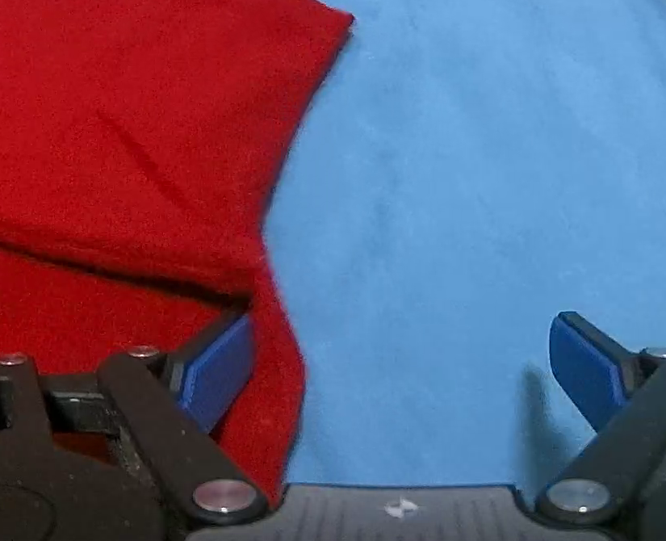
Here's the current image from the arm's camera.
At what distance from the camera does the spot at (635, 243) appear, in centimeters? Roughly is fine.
approx. 19 centimeters
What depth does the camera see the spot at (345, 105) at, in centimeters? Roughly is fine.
approx. 20 centimeters
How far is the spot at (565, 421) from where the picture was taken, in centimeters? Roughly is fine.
approx. 15 centimeters
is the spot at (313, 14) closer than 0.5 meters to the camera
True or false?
true
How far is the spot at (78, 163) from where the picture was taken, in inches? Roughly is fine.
approx. 6 inches
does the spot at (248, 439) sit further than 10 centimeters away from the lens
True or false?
true
